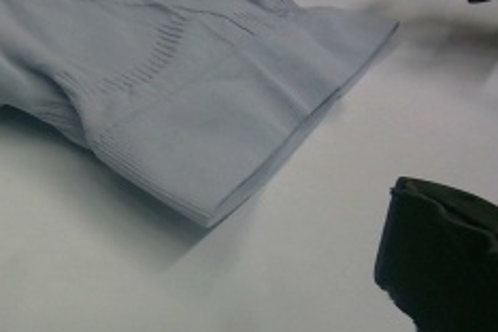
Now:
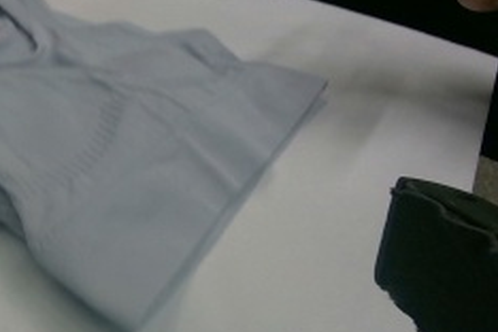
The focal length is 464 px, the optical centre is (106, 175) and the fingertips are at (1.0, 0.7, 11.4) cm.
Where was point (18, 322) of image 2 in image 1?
[74, 222]
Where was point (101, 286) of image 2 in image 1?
[167, 177]
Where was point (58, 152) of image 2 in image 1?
[116, 63]
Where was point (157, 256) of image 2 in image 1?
[226, 160]
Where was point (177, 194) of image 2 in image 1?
[244, 109]
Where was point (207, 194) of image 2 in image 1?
[275, 113]
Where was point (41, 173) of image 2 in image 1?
[99, 78]
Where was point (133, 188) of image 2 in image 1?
[196, 97]
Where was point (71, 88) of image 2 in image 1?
[127, 11]
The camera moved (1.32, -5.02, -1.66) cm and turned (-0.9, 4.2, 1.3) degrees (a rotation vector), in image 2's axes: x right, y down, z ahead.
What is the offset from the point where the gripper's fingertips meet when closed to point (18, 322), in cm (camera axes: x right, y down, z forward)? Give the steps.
In image 1: (74, 222)
Lens distortion: small
Without the rotation = (74, 222) rotated by (0.9, -4.2, -1.3) degrees = (41, 216)
Shift in y = 216 - 322 = -106 px
Pixels from centre = 216 - 175 = 41 px
Depth = (focal length × move down - pixels from centre × move ahead) / shift = (464 × (-5.02) - 41 × (-1.66)) / (-106) = (-2329.28 - (-68.06)) / (-106) = -2261.22 / (-106) = 21.3 cm
Right of the camera = (x - centre x) × depth / focal length = (18 - 106) × 21.3 / 464 = -4.0 cm
Down from the camera = (y - centre y) × depth / focal length = (322 - 175) × 21.3 / 464 = 6.7 cm
From the fingertips = (right, down, depth) - fingertips = (-4.0, 6.7, 21.3) - (1.0, 0.7, 11.4) = (-5.0, 6.0, 9.9) cm
Between the fingers? no
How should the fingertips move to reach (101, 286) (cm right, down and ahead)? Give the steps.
In image 1: (167, 177)
Lens distortion: small
Without the rotation = (167, 177) rotated by (0.9, -4.2, -1.3) degrees = (133, 169)
Shift in y = 169 - 286 = -117 px
Pixels from centre = 169 - 175 = -6 px
Depth = (focal length × move down - pixels from centre × move ahead) / shift = (464 × (-5.02) - (-6) × (-1.66)) / (-117) = (-2329.28 - 9.96) / (-117) = -2339.24 / (-117) = 20.0 cm
Right of the camera = (x - centre x) × depth / focal length = (101 - 106) × 20.0 / 464 = -0.2 cm
Down from the camera = (y - centre y) × depth / focal length = (286 - 175) × 20.0 / 464 = 4.8 cm
From the fingertips = (right, down, depth) - fingertips = (-0.2, 4.8, 20.0) - (1.0, 0.7, 11.4) = (-1.2, 4.1, 8.6) cm
Between the fingers? no
